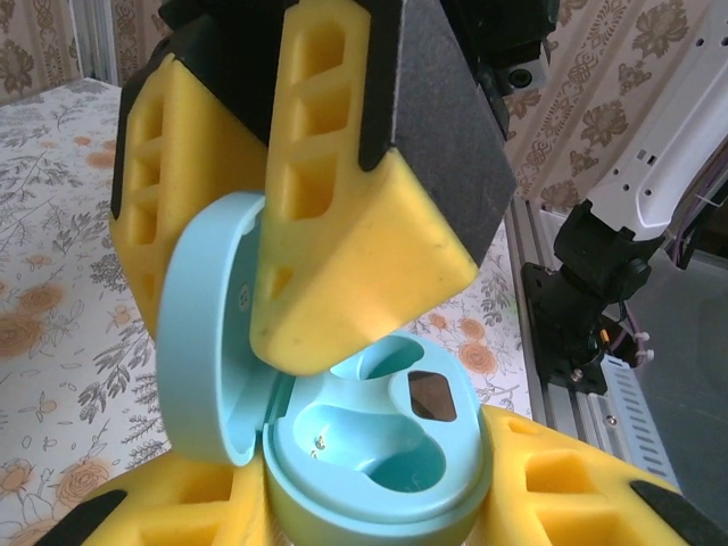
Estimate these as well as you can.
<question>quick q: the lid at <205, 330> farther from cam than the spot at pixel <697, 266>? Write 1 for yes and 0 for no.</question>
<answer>0</answer>
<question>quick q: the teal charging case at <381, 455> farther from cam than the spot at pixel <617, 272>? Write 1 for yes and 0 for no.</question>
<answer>0</answer>
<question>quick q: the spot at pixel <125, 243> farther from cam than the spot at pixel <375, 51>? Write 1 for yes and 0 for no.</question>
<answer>1</answer>
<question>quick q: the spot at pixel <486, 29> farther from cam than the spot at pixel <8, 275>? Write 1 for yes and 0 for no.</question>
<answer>0</answer>
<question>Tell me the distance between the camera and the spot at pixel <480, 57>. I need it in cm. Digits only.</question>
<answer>10</answer>
